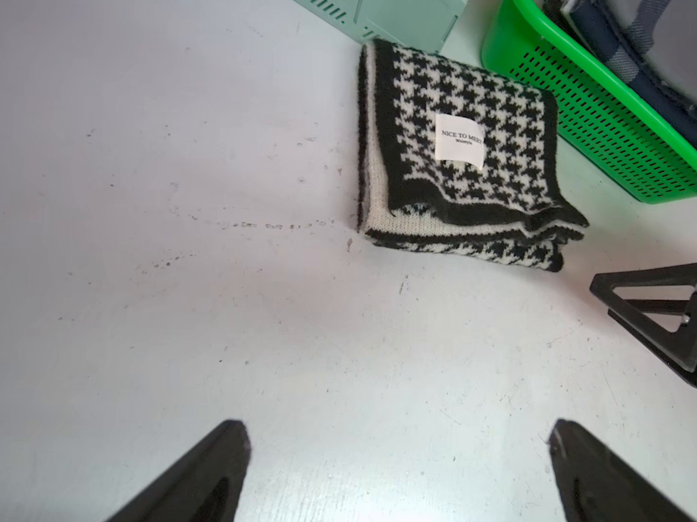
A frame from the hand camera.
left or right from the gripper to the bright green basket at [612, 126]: right
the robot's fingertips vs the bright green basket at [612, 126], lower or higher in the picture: lower
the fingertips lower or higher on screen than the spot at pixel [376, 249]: lower
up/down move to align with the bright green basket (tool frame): 2 inches up
